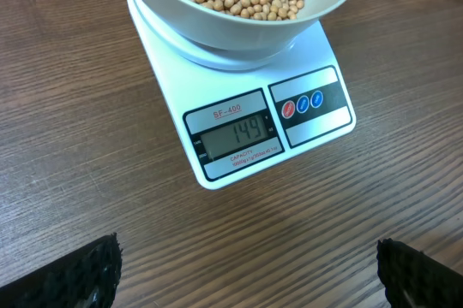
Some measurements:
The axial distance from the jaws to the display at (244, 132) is 134 millimeters.
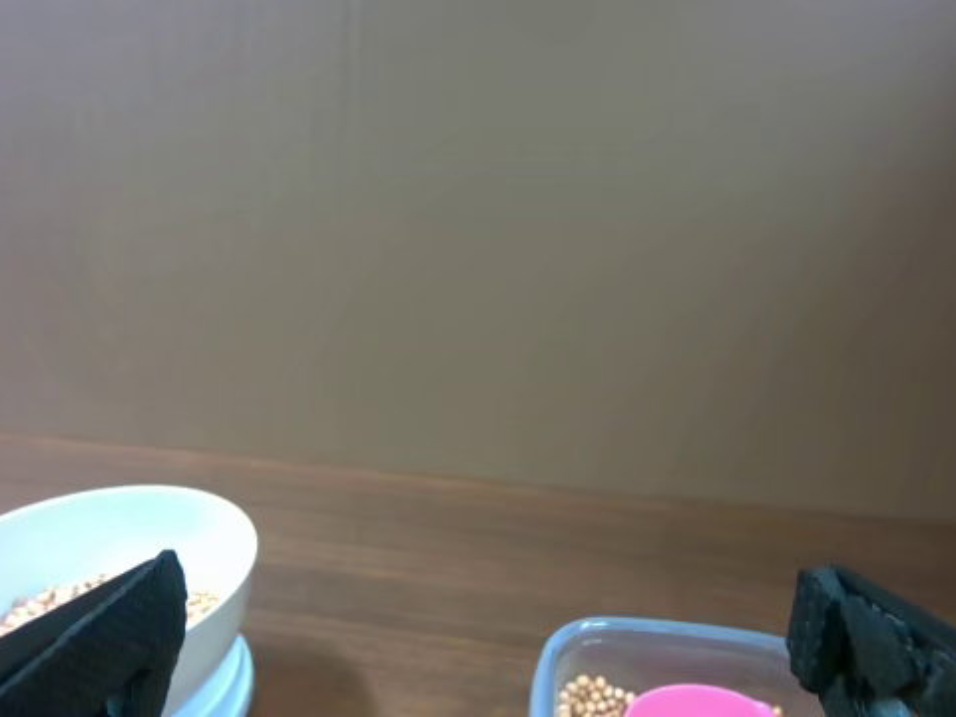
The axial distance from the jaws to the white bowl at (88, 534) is 241 millimeters.
